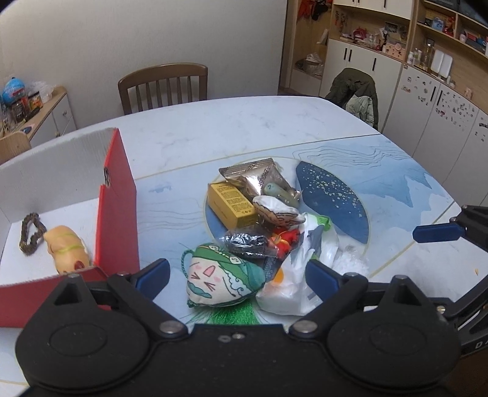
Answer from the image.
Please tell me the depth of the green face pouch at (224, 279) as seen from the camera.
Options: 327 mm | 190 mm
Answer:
190 mm
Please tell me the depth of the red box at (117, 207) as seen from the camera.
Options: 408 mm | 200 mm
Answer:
200 mm
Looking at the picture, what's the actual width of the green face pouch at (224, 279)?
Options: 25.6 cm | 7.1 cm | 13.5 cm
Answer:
7.1 cm
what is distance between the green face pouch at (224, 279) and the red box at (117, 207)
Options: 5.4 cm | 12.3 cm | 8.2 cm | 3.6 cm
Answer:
12.3 cm
